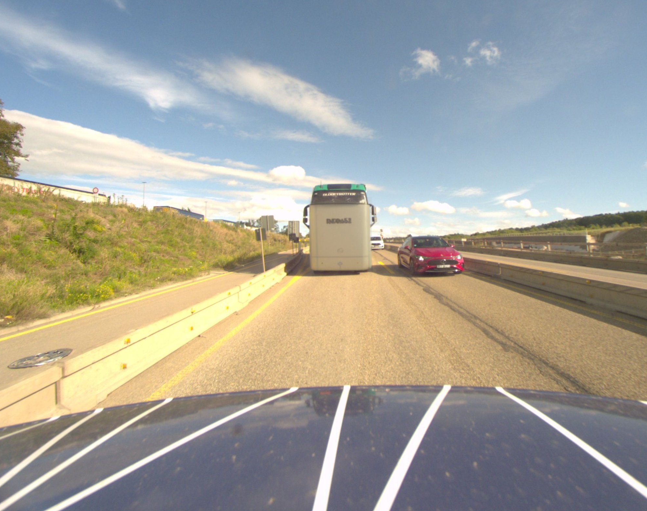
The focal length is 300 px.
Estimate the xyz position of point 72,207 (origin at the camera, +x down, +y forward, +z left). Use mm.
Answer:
(-2598, 16799, 13187)

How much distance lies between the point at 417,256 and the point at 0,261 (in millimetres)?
13011

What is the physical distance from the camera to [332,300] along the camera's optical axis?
7.84 metres

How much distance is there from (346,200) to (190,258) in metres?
12.4

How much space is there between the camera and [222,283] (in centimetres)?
1183

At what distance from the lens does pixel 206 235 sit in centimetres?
2658

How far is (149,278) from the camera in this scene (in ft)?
40.0

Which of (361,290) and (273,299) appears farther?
(361,290)

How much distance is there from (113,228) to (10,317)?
12418 mm

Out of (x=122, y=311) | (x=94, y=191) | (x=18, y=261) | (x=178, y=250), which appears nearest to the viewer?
(x=122, y=311)

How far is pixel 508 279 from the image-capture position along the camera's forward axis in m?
8.74

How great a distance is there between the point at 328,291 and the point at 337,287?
78 cm

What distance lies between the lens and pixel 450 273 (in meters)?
11.6

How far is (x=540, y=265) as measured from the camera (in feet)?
48.8

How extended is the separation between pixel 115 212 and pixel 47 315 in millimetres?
14237

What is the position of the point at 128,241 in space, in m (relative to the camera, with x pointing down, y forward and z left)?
(-0.82, 16.66, 10.25)

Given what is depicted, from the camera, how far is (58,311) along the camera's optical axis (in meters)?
7.42

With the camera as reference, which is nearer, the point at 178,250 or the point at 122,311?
the point at 122,311

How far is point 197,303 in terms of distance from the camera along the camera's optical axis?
8.33 meters

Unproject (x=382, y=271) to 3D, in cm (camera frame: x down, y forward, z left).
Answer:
(71, 1316, -273)

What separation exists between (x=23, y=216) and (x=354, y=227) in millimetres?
13567

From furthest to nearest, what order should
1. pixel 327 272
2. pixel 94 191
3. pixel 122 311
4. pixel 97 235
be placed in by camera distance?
1. pixel 94 191
2. pixel 97 235
3. pixel 327 272
4. pixel 122 311

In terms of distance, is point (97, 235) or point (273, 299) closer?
point (273, 299)
